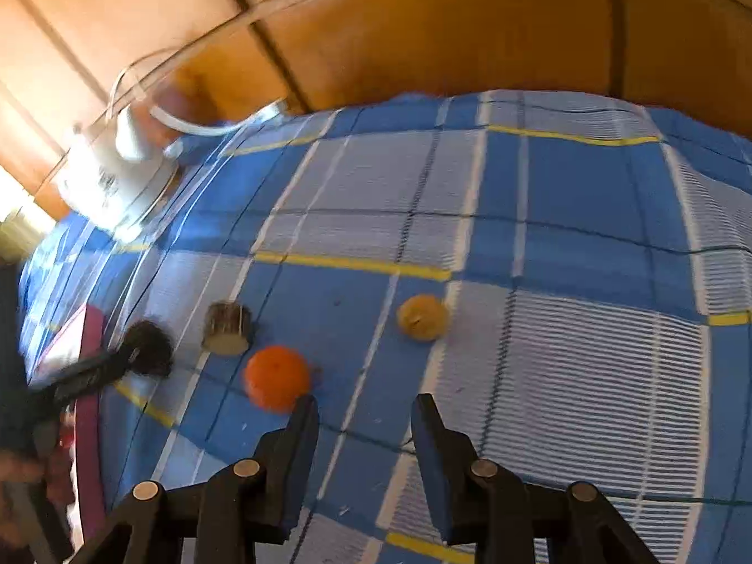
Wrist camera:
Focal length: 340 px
Starting at the small yellow-brown fruit located at x=422, y=316 in the picture, which horizontal direction leads toward the orange located at x=277, y=374, left or right? left
Pulling a string tight with the small yellow-brown fruit located at x=422, y=316 as the anchor and the orange located at x=277, y=374 as the far end, which way does it stretch in the image, left or right? left
